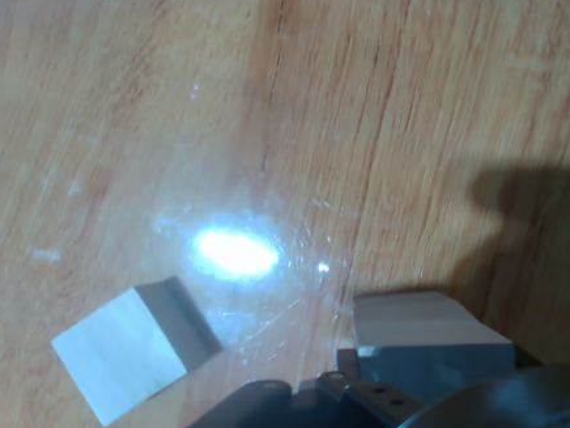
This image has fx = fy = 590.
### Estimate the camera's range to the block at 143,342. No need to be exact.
291 mm

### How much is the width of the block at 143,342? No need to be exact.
50 mm

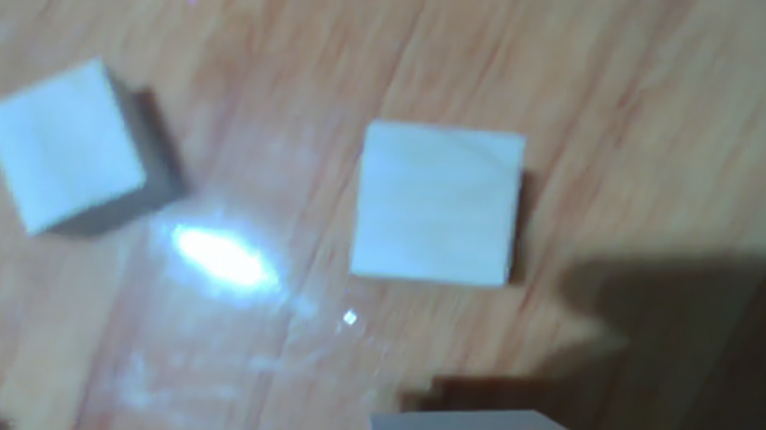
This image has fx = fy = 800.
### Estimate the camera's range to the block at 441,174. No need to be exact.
255 mm

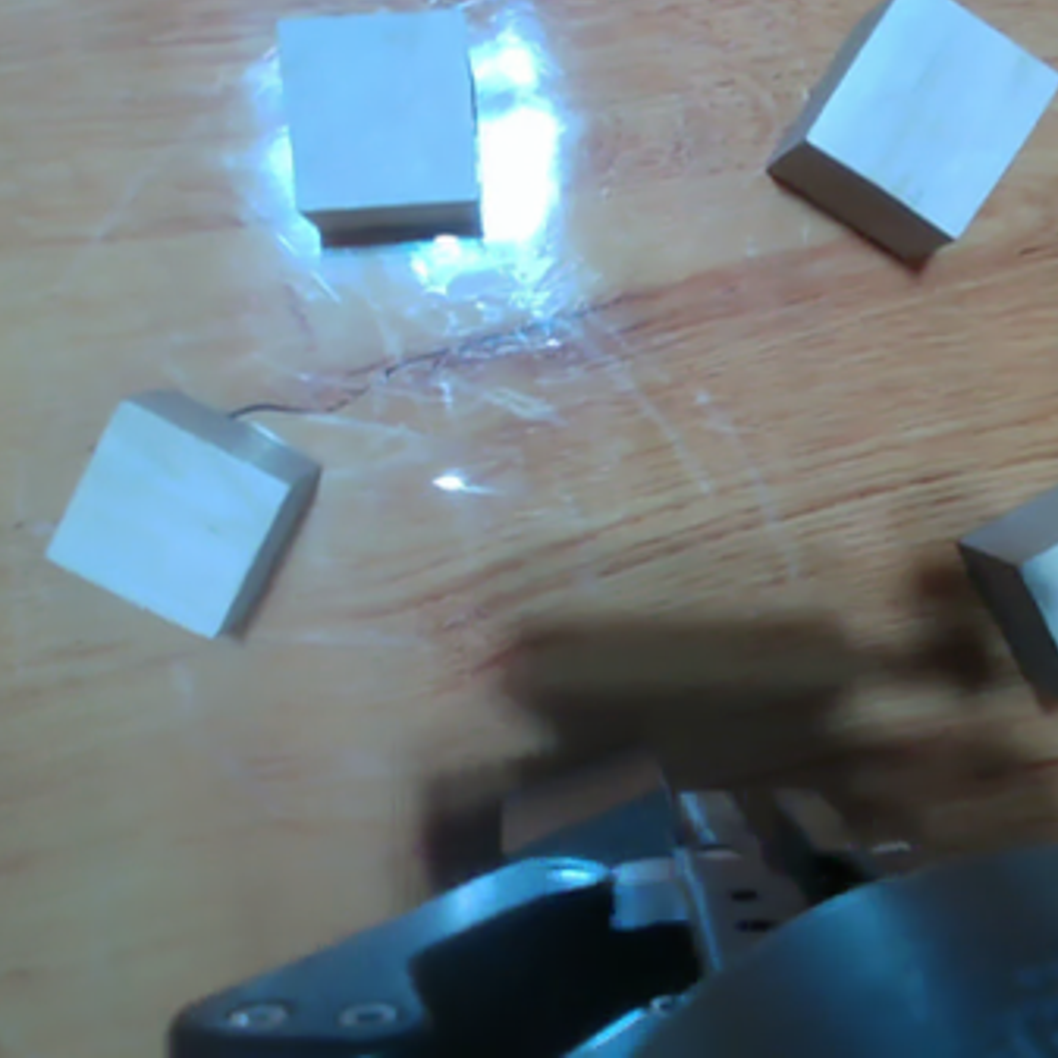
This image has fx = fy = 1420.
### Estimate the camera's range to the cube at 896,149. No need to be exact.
372 mm

